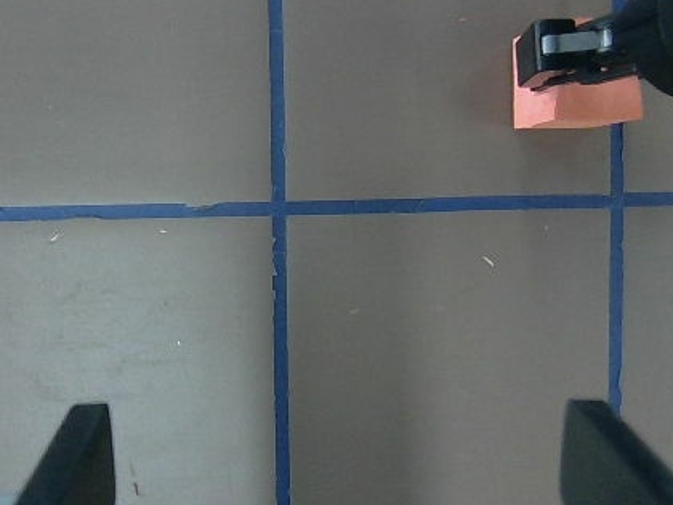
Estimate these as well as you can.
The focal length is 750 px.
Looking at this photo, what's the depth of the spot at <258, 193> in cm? about 51.3 cm
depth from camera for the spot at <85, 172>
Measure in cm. about 49.8 cm
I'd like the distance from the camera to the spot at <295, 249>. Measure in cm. about 51.9 cm
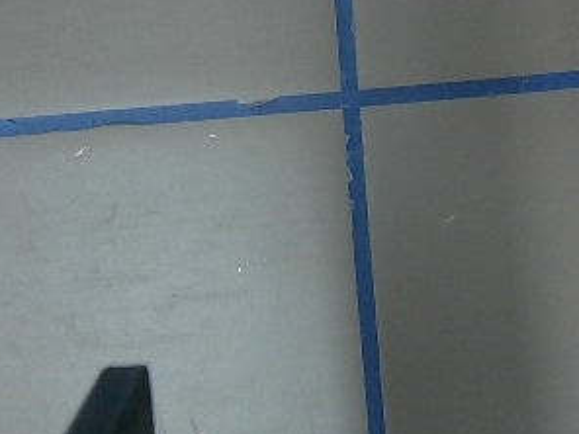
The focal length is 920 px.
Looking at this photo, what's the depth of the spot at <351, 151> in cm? about 51.7 cm
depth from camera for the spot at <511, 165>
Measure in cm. about 51.5 cm
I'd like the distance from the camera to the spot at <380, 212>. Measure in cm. about 52.1 cm
